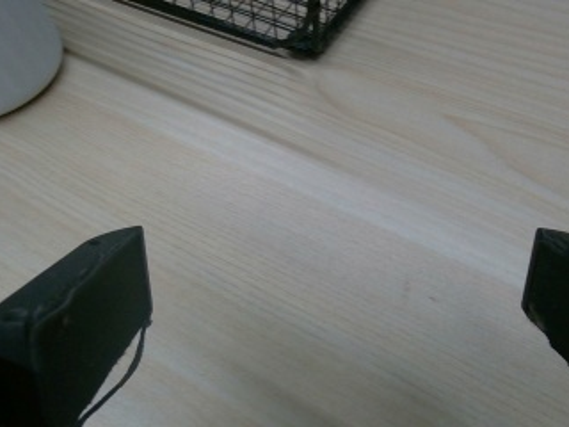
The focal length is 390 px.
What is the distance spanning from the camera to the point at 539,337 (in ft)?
0.405

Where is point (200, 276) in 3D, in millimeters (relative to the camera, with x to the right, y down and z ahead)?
(-31, 23, 143)

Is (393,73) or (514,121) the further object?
(393,73)

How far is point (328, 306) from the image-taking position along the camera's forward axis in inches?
5.26

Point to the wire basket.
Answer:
[281,22]

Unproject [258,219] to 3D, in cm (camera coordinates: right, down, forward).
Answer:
(-1.0, 0.2, 15.4)

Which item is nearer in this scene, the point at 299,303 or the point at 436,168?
the point at 299,303

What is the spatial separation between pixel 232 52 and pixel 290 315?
0.147 meters

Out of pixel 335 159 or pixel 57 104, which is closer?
pixel 335 159

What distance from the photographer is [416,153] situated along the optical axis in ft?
0.543

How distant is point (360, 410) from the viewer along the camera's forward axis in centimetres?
11.6

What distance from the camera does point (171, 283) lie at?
5.58 inches

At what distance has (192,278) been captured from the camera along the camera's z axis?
0.142 metres

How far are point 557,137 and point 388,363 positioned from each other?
0.419ft

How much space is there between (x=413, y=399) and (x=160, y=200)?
119 mm

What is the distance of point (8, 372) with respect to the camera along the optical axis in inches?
2.19

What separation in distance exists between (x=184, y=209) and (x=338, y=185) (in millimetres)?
64

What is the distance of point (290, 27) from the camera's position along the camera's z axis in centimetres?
21.2
